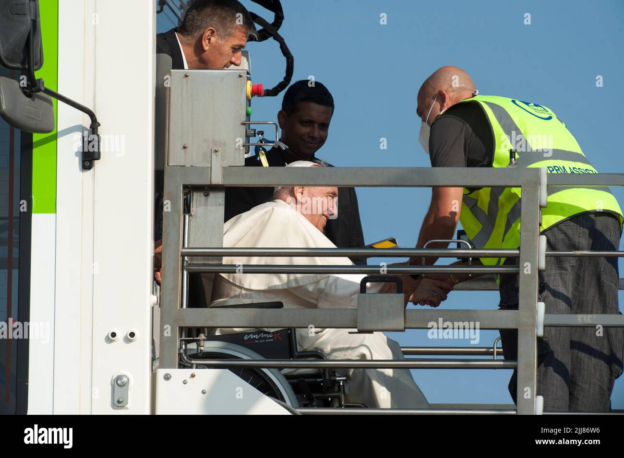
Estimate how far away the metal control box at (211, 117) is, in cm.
446.5
